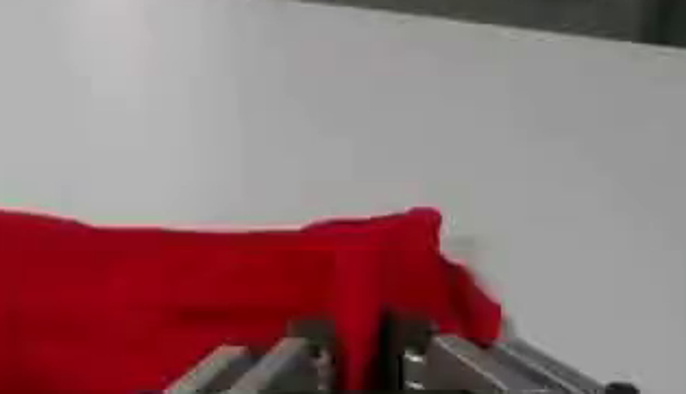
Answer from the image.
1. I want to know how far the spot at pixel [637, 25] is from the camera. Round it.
I'd estimate 148 cm.
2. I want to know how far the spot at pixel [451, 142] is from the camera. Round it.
I'd estimate 38 cm.
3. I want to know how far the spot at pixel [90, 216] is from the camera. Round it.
I'd estimate 30 cm.
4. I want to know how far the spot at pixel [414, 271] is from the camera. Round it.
I'd estimate 26 cm.
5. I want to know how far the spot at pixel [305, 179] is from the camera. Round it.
I'd estimate 34 cm.
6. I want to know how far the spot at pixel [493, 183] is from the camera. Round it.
I'd estimate 35 cm.
